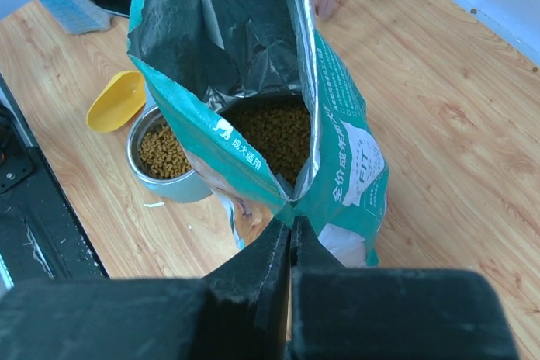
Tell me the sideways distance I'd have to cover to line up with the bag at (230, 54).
left: 4.8 cm
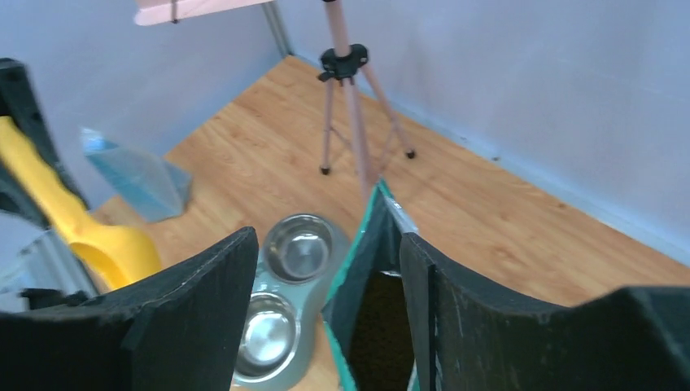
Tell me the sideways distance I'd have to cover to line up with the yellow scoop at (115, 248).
left: 17.1 cm
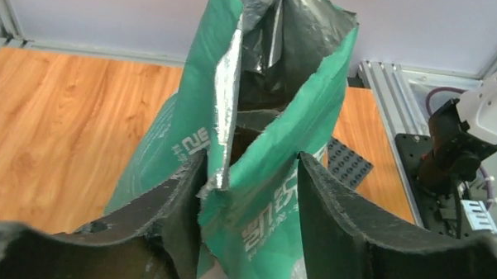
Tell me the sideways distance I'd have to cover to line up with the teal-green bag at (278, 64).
right: 1.2 cm
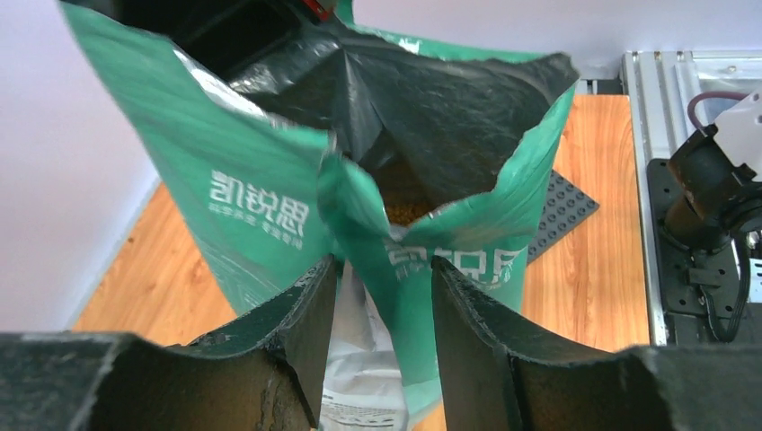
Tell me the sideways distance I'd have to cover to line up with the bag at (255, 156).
left: 4.3 cm
